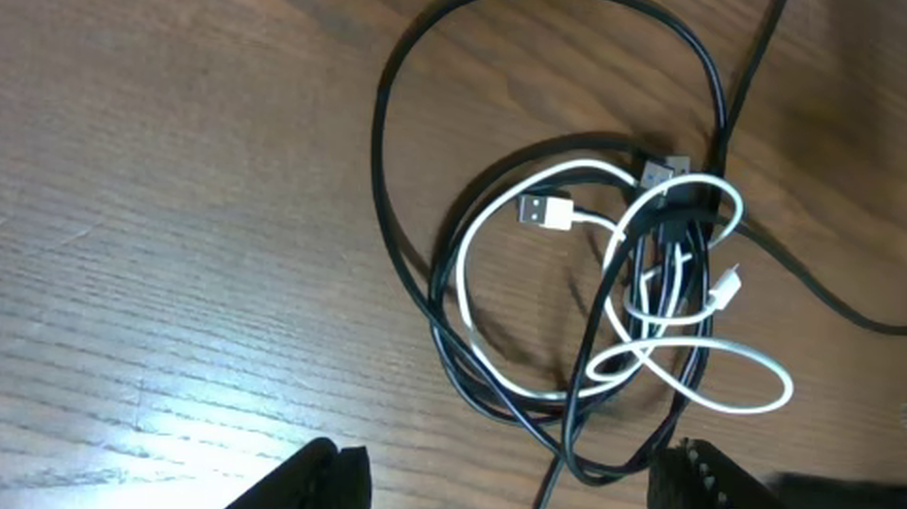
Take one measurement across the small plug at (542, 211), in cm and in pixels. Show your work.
Physical size ≈ 2.4 cm
Endpoints: (517, 209), (571, 214)
Size in the image = √((571 − 517)² + (214 − 209)²) = 54 px
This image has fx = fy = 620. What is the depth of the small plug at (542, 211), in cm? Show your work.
Distance = focal length × physical size / size in the image = 620 × 2.4 / 54 = 27.6 cm
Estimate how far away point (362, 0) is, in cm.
23.5
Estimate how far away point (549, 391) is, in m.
0.292
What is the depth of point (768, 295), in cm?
32.9
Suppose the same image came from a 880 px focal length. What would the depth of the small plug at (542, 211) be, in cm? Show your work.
Distance = focal length × physical size / size in the image = 880 × 2.4 / 54 = 39.1 cm
